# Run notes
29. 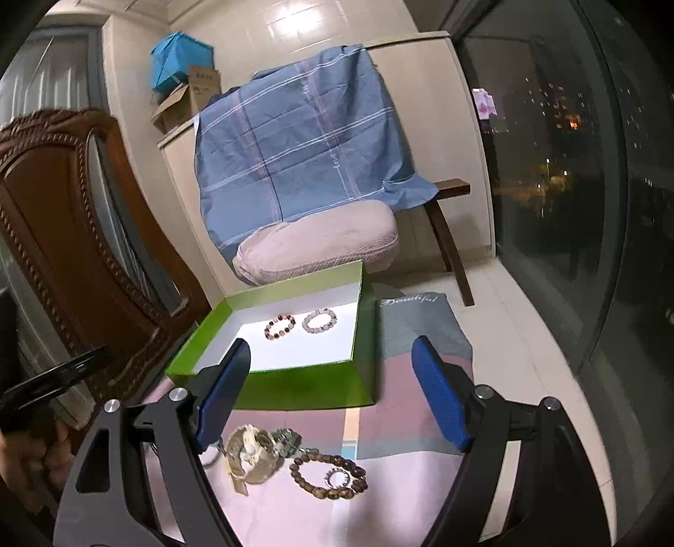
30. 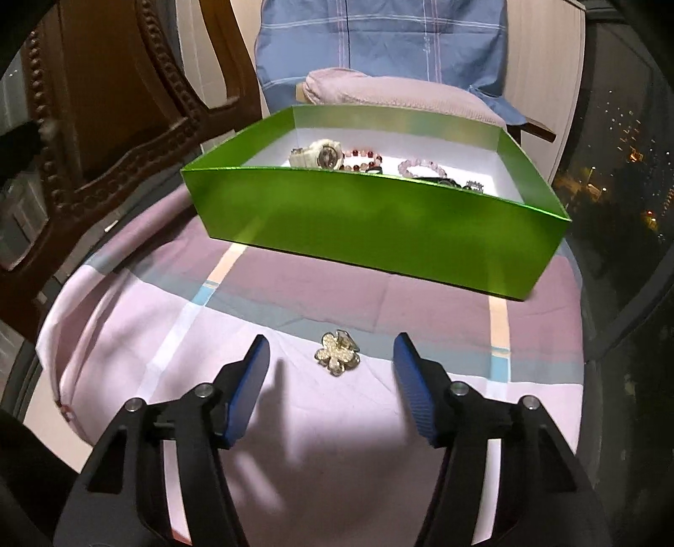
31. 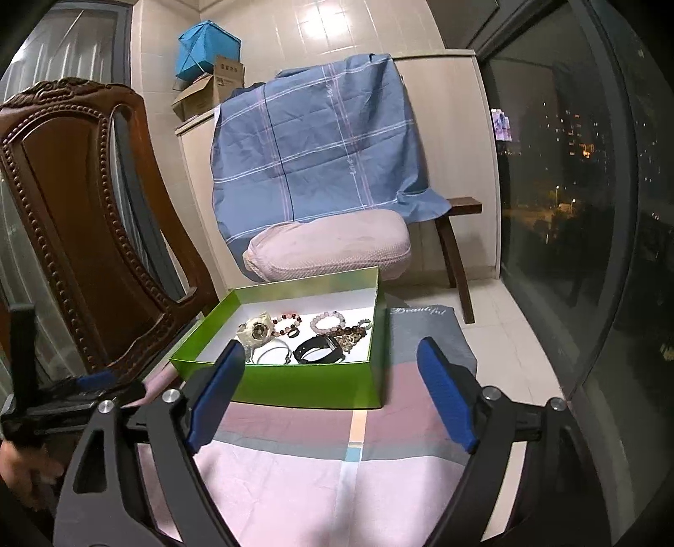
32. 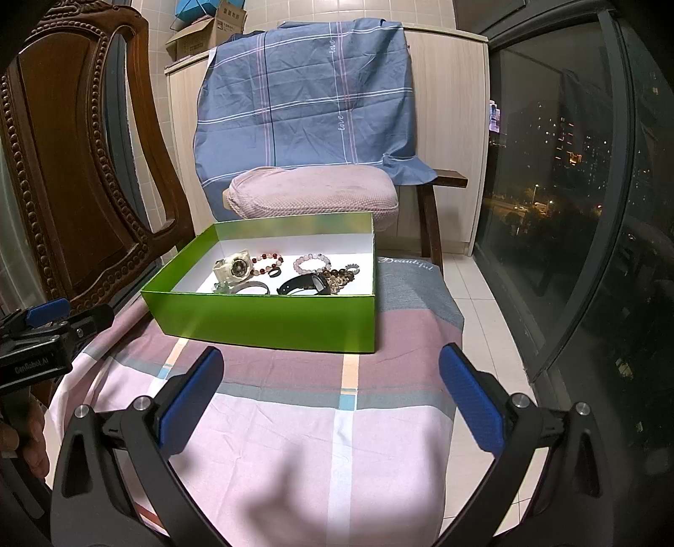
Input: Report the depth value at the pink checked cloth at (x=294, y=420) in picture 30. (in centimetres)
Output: It's about 11.7 centimetres away.
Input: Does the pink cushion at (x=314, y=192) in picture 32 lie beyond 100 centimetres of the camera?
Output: Nope.
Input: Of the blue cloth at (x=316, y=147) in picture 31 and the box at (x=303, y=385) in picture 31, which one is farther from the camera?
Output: That would be the blue cloth.
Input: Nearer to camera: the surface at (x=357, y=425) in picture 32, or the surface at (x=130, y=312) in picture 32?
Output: The surface at (x=357, y=425) in picture 32 is nearer.
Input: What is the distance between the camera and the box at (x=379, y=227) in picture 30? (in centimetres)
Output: About 15.4 centimetres from the camera.
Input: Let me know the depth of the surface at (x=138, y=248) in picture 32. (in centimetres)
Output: Around 31.0 centimetres.
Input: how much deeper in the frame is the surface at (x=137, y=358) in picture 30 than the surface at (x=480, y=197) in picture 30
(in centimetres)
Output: Close to 2.5 centimetres.
